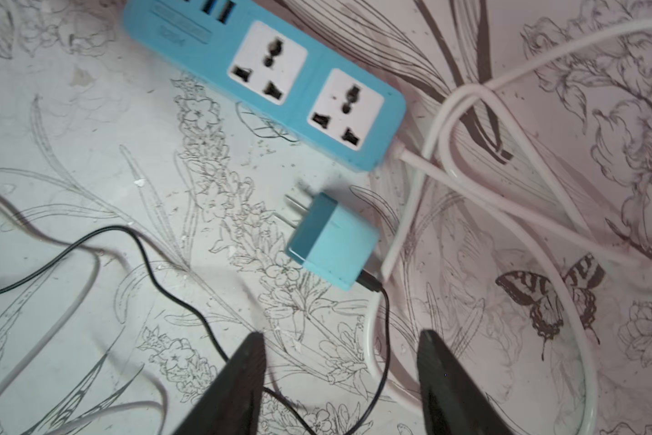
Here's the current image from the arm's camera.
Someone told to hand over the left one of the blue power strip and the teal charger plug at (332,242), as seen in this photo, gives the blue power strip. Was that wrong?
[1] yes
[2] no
2

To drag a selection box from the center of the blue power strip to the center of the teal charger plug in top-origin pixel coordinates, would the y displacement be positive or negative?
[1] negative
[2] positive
2

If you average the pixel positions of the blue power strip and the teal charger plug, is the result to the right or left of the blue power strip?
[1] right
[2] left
1

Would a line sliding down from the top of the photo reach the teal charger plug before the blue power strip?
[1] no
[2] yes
1

